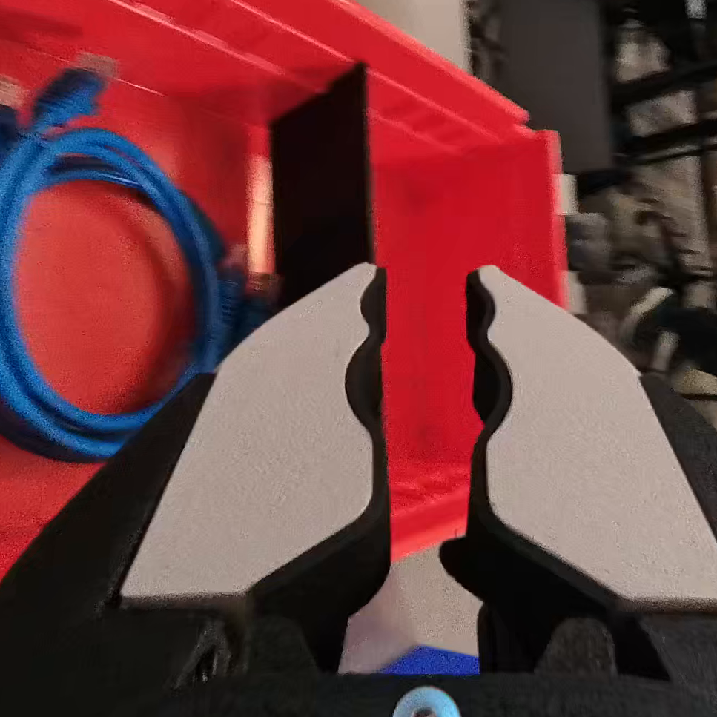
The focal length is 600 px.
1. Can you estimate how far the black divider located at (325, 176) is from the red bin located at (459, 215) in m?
0.133 metres
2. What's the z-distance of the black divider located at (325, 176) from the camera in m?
0.279 metres
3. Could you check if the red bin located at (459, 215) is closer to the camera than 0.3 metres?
no
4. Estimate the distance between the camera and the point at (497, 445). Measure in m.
0.081 metres
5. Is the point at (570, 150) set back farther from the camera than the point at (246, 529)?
yes
